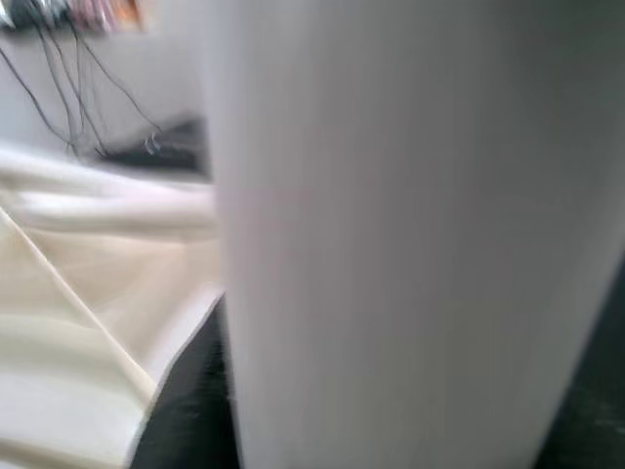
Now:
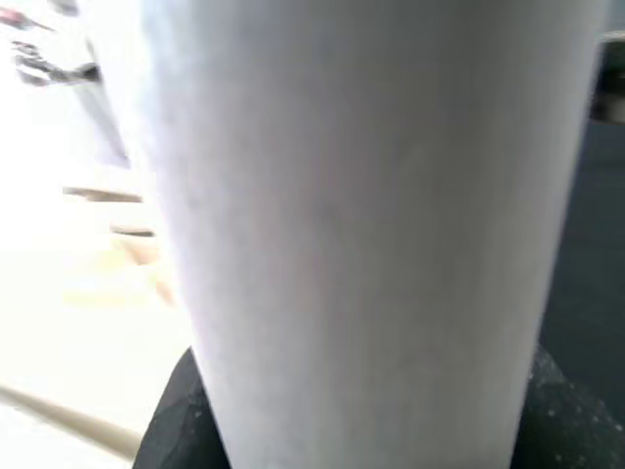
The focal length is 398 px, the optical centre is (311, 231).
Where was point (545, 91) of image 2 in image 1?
out of view
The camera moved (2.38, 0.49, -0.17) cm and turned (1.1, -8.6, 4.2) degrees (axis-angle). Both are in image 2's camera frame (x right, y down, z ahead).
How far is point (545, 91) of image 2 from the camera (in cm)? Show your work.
Match in image 1: out of view, so can't triangulate
Depth by eye ≈ 4.5 cm
